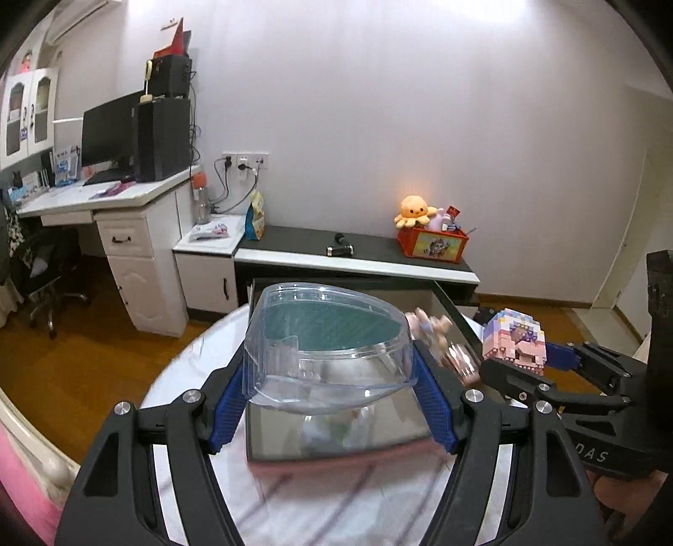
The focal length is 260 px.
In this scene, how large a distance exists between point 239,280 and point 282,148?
67.7 centimetres

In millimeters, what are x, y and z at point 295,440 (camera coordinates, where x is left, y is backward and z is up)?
(34, -216, -162)

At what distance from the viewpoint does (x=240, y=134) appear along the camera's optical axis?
1098 millimetres

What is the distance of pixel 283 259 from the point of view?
109.3 cm

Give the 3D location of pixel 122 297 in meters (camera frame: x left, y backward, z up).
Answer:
(1.003, -0.954, -0.101)

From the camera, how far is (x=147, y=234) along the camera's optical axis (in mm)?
803

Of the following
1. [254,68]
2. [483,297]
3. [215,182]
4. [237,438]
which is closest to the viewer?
[237,438]

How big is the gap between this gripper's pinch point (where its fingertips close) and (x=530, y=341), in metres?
0.139

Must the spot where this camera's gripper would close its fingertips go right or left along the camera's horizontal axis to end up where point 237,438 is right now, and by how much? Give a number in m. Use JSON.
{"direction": "left", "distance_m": 0.092}

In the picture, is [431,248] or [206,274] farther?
[431,248]

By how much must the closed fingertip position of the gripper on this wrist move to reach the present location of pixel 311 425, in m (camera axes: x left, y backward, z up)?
(0.016, -0.075, -0.099)

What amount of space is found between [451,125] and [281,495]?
150.4cm

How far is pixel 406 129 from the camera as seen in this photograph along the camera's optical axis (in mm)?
1107

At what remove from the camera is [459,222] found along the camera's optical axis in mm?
1385

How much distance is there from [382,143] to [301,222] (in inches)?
23.73

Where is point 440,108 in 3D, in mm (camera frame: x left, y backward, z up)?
(-564, -1029, 859)

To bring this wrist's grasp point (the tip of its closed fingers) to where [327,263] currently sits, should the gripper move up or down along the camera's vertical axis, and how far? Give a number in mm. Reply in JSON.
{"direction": "up", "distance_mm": 88}

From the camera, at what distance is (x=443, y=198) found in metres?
1.308

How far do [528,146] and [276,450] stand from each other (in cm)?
183.6

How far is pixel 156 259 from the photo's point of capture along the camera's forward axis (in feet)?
2.911

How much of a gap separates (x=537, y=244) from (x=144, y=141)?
245.5cm

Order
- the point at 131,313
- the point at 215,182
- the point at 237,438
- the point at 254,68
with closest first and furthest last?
the point at 237,438 < the point at 254,68 < the point at 131,313 < the point at 215,182

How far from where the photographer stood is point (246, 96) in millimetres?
987

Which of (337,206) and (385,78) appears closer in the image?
(385,78)

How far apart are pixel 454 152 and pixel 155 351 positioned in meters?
1.849

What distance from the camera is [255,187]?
1.239 metres

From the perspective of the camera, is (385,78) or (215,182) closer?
(385,78)
